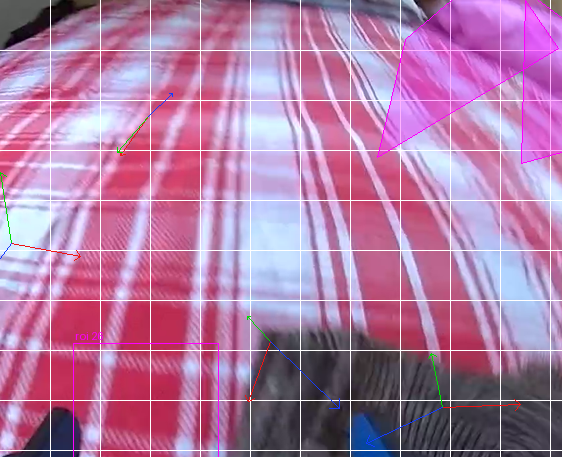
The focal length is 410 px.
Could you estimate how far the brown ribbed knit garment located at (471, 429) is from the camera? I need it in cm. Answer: Close to 14.9 cm.
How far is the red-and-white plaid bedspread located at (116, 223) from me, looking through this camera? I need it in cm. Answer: I'd say 24.3 cm.
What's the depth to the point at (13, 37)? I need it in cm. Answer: Close to 108.2 cm.
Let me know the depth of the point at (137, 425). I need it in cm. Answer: The depth is 15.0 cm.
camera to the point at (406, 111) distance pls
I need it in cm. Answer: Close to 46.7 cm.
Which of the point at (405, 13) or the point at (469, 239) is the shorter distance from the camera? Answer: The point at (469, 239) is closer to the camera.
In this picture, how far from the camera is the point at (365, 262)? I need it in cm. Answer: Somewhere near 23.8 cm.
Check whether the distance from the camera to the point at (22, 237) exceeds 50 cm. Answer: No.
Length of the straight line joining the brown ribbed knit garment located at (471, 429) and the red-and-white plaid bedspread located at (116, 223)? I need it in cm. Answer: Best guess: 22.7 cm.
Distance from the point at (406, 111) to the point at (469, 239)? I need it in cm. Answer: Best guess: 24.1 cm.
